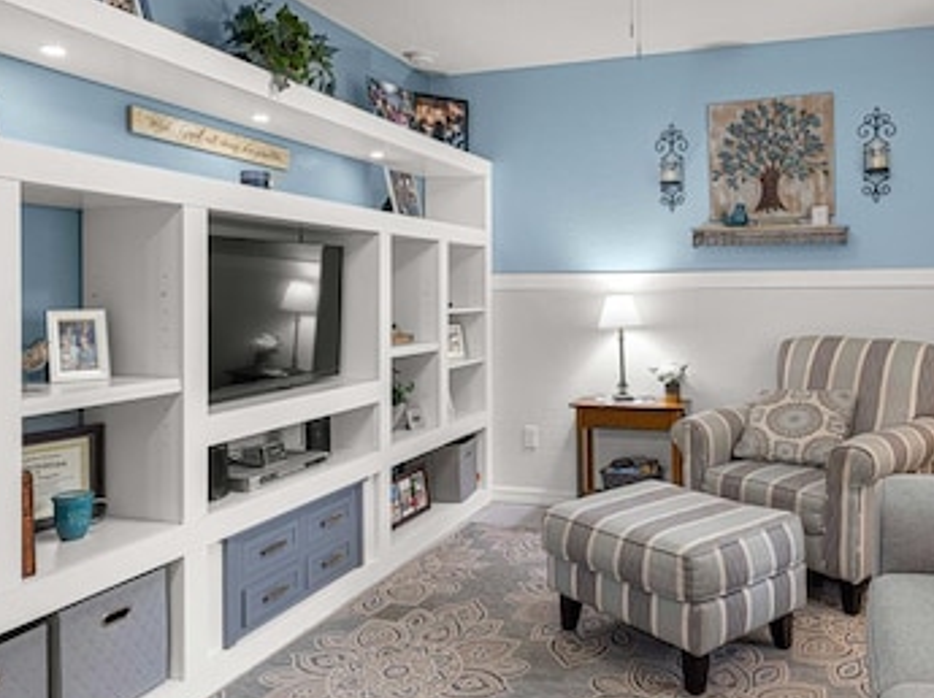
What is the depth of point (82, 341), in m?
2.439
